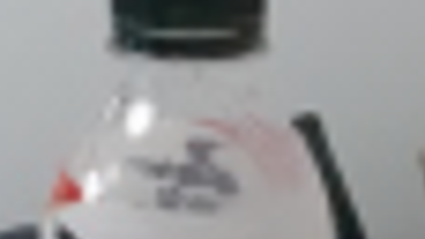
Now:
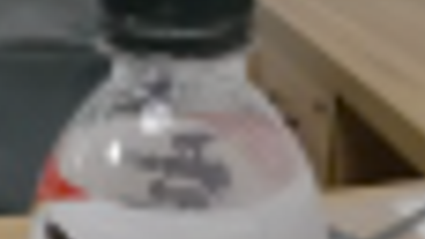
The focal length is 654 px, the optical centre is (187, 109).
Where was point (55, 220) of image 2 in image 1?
moved
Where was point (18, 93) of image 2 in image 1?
out of view
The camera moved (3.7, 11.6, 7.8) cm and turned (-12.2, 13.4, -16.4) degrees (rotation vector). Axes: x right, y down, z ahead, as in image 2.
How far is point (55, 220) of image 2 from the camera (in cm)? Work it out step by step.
In image 1: it moved, so can't triangulate
Depth ≈ 12.4 cm
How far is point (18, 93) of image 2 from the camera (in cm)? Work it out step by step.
In image 1: out of view, so can't triangulate
Depth ≈ 96.7 cm
